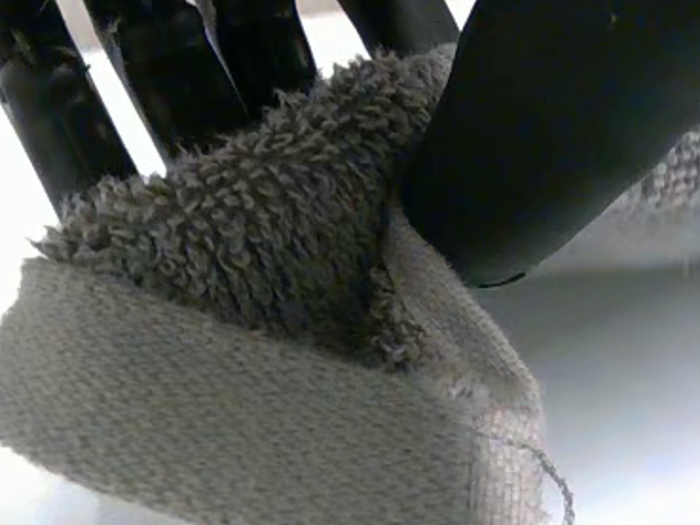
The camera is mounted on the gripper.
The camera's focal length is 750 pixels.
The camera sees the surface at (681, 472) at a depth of 23.4 centimeters.
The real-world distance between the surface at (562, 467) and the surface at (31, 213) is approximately 32.0 centimeters.
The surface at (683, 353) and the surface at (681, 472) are 5.9 centimeters apart.
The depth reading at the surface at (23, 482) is 24.7 centimeters.
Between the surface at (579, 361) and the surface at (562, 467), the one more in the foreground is the surface at (562, 467).
